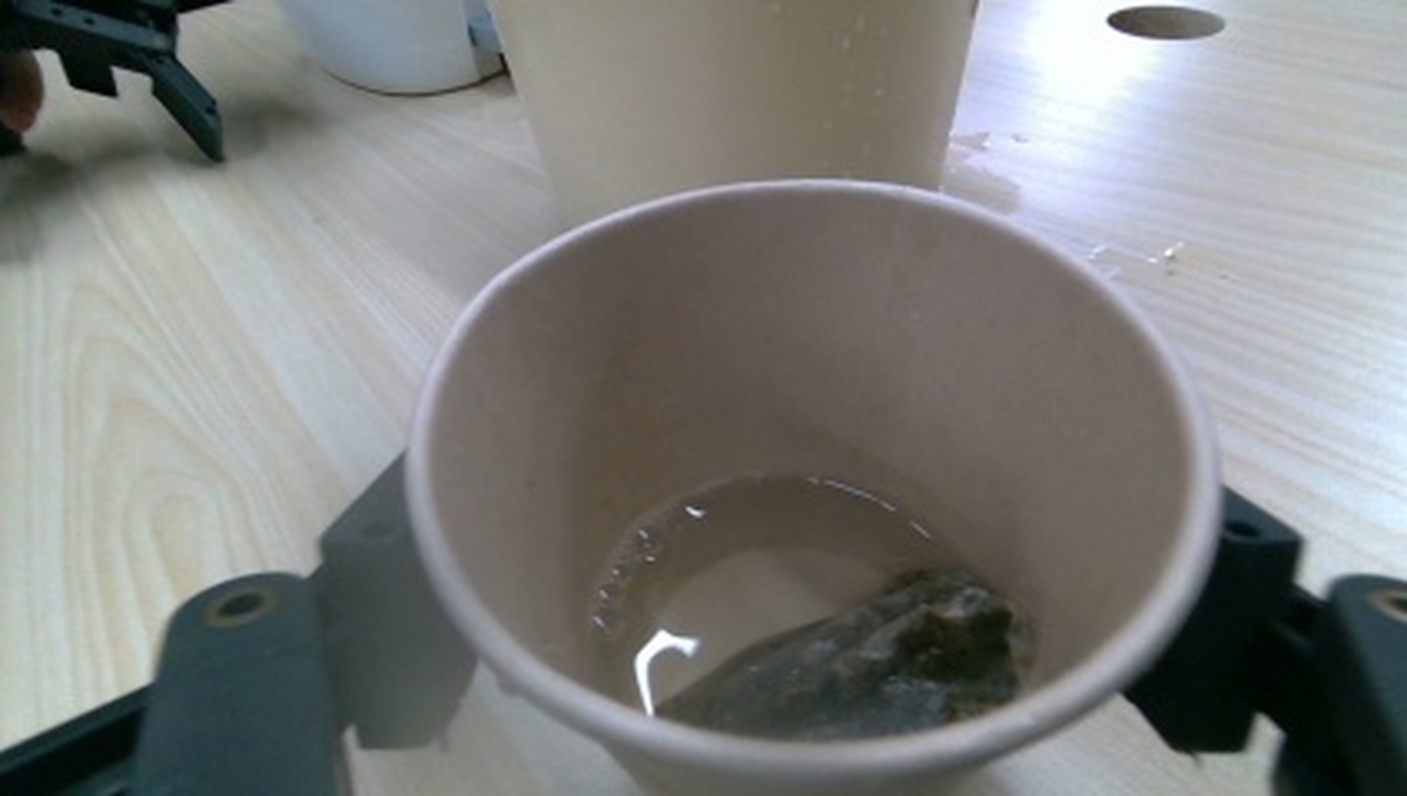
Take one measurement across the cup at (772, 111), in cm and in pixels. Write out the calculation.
Actual size ≈ 12.4 cm
Opposite edges: (529, 111), (954, 111)
Apparent size = 954 - 529 = 425 px
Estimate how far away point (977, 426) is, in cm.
10.4
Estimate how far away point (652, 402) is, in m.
0.120
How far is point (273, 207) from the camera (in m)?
0.287
